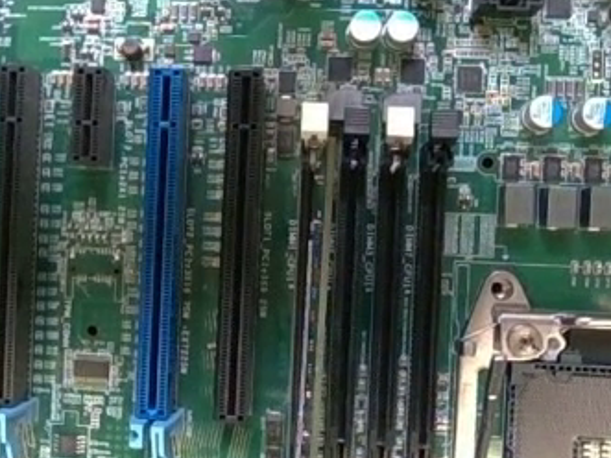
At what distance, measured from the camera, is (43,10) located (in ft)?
0.641

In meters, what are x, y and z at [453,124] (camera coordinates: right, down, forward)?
(0.034, -0.025, 0.175)

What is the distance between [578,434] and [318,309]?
7.4cm

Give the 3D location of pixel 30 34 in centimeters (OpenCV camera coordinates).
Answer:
(-7.6, -5.4, 19.5)

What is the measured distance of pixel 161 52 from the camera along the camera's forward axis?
195 mm

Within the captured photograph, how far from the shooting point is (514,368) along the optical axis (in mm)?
191

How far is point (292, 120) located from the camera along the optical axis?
19.4cm

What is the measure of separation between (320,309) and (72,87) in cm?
8.7

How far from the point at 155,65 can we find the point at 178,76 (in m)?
0.012

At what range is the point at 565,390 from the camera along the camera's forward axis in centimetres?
19.1

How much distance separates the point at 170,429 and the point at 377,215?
0.254 feet

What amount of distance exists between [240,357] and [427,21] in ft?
0.331

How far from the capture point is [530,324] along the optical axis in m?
0.188

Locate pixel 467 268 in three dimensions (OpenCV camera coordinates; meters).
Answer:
(0.042, 0.010, 0.194)

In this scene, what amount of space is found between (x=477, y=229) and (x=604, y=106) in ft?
0.142

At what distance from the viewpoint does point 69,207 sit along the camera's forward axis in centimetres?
19.5

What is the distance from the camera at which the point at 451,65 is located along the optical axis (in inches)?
7.65

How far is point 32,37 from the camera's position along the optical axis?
0.196m
